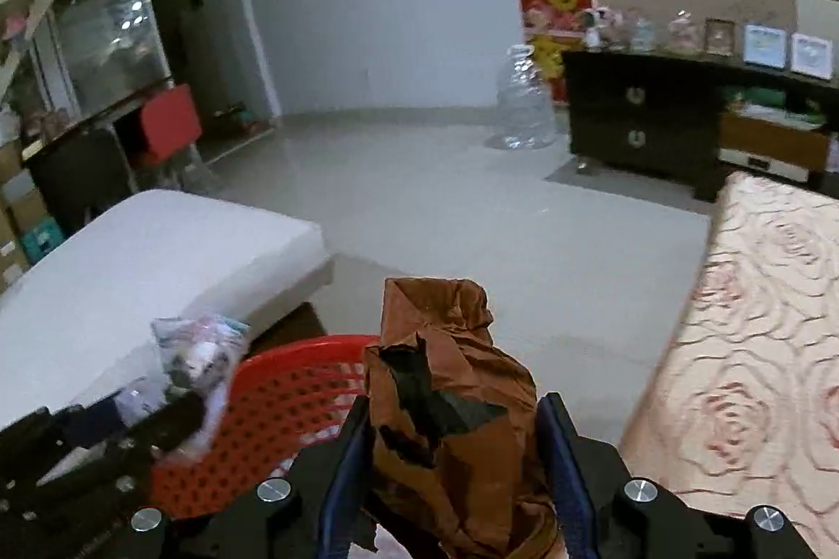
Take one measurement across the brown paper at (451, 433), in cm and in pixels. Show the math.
Actual span ≈ 4.0 cm
Edges: (376, 436), (533, 431)
Apparent span = √((533 - 376)² + (436 - 431)²) = 157 px
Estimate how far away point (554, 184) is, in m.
1.443
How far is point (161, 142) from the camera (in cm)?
173.4
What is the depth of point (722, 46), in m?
0.948
